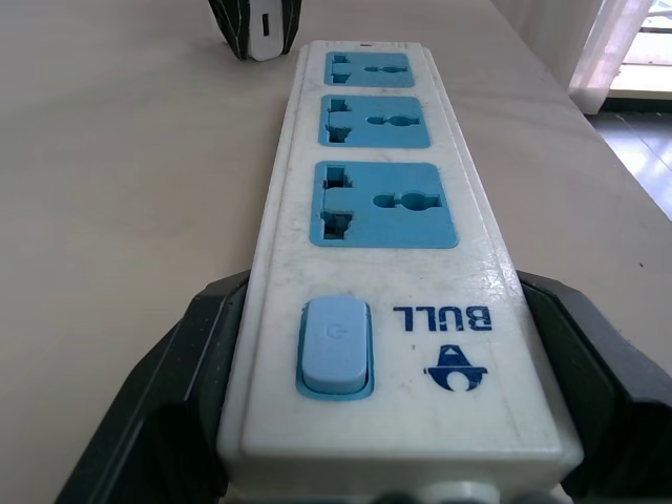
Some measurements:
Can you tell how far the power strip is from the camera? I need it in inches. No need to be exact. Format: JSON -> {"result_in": 3}
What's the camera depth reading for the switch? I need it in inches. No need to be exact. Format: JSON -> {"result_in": 3}
